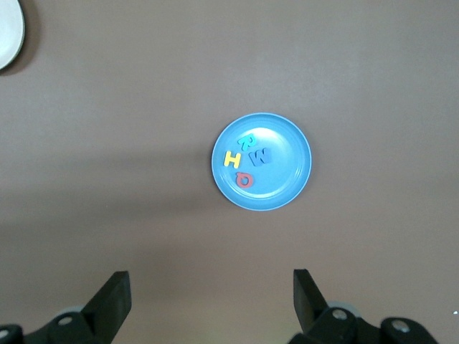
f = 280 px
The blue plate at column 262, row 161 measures 197 mm across.
